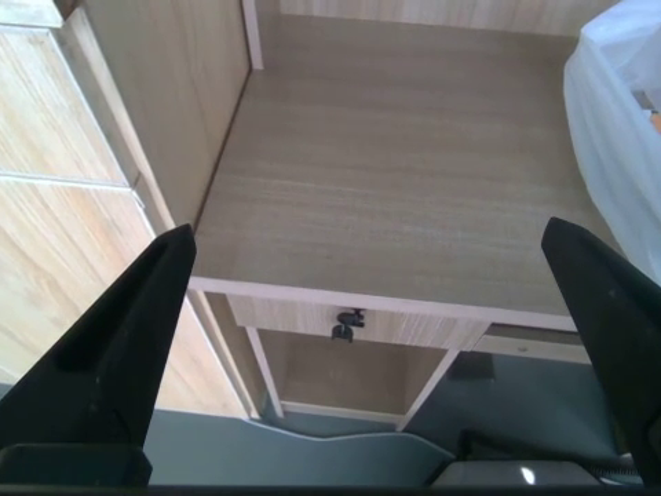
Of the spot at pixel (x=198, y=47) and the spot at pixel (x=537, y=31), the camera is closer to the spot at pixel (x=198, y=47).
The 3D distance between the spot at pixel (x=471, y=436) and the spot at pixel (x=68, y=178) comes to 98 cm.
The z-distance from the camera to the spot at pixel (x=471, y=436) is 102 cm.
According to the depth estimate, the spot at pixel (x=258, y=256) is 44 cm from the camera.
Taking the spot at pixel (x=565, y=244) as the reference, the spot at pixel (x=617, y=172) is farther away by 31 cm.
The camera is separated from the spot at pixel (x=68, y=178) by 34 cm.
